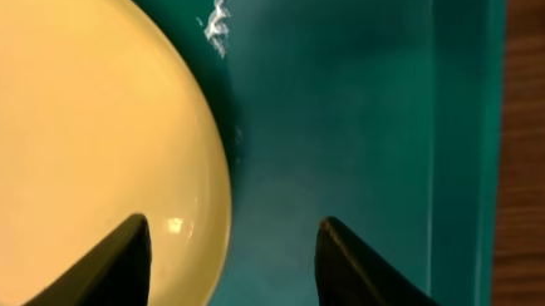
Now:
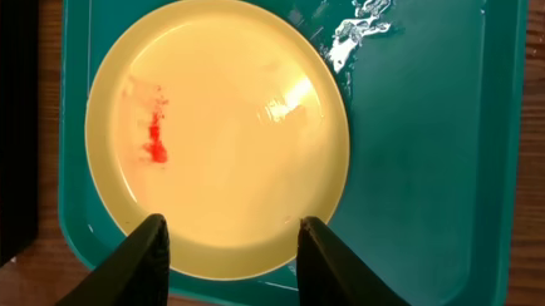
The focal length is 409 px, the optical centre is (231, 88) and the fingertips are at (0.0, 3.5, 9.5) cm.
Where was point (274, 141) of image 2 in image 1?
[123, 139]
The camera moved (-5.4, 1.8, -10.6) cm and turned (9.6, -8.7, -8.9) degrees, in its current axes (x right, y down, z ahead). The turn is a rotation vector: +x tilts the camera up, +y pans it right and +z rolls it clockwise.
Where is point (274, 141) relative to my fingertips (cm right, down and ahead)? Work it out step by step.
In image 1: (123, 139)
Lens distortion: small
Without the rotation = (123, 139) rotated by (-9.6, 8.7, 8.9) degrees = (173, 195)
Parallax in x = 173 − 274 = -101 px
Pixels from centre = 173 − 231 = -58 px
Depth = (focal length × move right − pixels from centre × move ahead) ÷ parallax = (409 × (-5.4) − (-58) × (-10.6)) ÷ (-101) = (-2208.6 − 614.8) ÷ (-101) = -2823.4 ÷ (-101) = 28.0 cm
Right of the camera = (x − centre x) × depth ÷ focal length = (274 − 231) × 28.0 ÷ 409 = 2.9 cm
Down from the camera = (y − centre y) × depth ÷ focal length = (141 − 88) × 28.0 ÷ 409 = 3.6 cm
From the fingertips = (right, down, depth) − fingertips = (2.9, 3.6, 28.0) − (0.0, 3.5, 9.5) = (2.9, 0.1, 18.5) cm
Is that point where the fingertips would close? no
